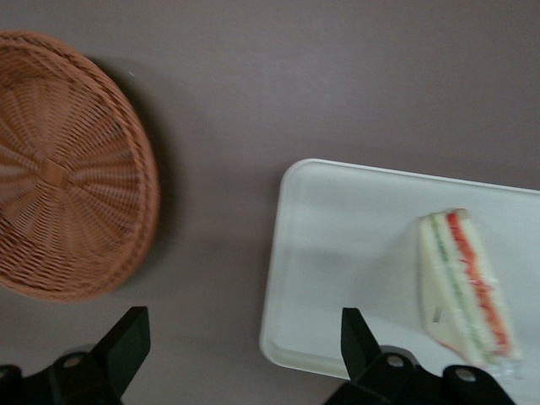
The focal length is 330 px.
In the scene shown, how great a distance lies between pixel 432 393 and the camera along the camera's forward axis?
9.6cm

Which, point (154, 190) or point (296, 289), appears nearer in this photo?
point (154, 190)

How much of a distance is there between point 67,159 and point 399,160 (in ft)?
1.243

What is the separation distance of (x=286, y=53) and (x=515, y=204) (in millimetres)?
287

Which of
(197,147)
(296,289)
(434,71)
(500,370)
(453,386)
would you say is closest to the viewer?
(453,386)

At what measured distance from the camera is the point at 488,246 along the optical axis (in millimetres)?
355

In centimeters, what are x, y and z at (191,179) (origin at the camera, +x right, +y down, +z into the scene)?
(-9.3, -3.2, 38.1)

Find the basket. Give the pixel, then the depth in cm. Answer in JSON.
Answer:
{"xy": [67, 169], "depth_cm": 38.7}

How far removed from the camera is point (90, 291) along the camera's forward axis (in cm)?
37.1

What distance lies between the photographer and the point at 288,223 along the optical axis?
0.377m

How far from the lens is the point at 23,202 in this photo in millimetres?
407

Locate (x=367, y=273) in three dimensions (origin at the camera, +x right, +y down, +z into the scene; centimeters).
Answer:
(11.1, 7.8, 38.0)

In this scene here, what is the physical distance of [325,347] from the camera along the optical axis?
0.410 m

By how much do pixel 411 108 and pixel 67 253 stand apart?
0.439 meters

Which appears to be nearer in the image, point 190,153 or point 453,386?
point 453,386

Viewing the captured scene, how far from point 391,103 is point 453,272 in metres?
0.179

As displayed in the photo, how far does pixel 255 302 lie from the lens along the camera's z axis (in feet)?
1.342

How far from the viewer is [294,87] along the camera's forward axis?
0.343 metres

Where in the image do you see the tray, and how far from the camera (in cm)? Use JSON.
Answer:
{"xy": [337, 252], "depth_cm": 37.8}
